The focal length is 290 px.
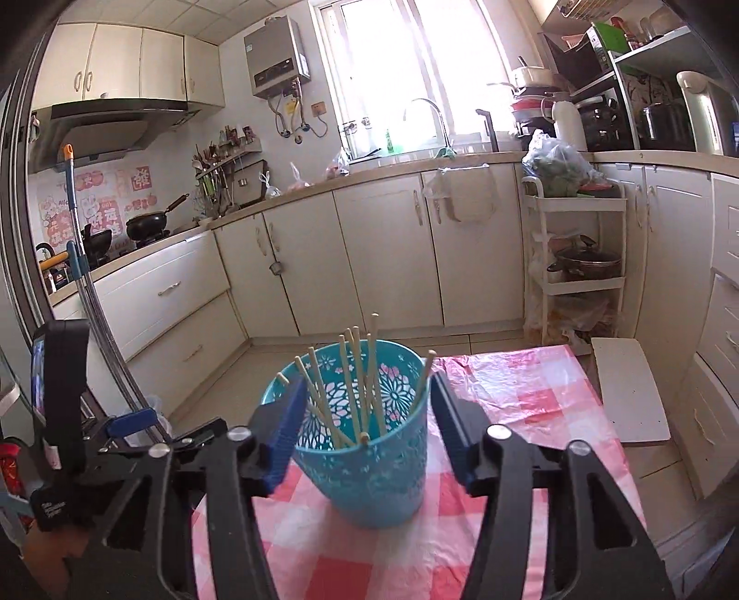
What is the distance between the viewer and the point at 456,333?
125.8cm

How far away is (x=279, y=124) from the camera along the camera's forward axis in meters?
1.473

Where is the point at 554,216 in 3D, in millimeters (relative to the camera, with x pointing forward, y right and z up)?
(881, 709, 359)

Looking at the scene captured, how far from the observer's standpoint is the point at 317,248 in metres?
1.234

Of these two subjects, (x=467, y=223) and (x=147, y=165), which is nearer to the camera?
(x=467, y=223)

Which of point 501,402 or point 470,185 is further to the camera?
point 470,185

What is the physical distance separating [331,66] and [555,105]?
4.357 feet

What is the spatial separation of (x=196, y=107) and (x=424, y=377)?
6.910 feet

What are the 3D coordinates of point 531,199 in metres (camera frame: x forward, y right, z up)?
(0.774, 0.535, 0.362)

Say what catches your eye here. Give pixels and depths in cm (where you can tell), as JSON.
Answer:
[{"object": "white board", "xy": [631, 393]}, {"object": "table", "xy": [522, 393], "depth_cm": 34.2}, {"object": "chopsticks", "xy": [360, 379], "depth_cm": 25.6}, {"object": "white rack", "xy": [578, 277], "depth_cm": 77.0}, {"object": "holder", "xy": [373, 446], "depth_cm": 15.2}]

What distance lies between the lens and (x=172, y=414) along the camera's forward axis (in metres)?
1.005

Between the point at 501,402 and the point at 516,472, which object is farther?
the point at 501,402

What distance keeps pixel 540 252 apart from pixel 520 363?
64.3 centimetres

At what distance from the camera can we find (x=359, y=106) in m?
1.410

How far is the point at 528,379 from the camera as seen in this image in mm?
361

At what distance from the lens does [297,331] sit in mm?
1476

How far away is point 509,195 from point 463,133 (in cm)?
71.2

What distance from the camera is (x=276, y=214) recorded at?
1.202m
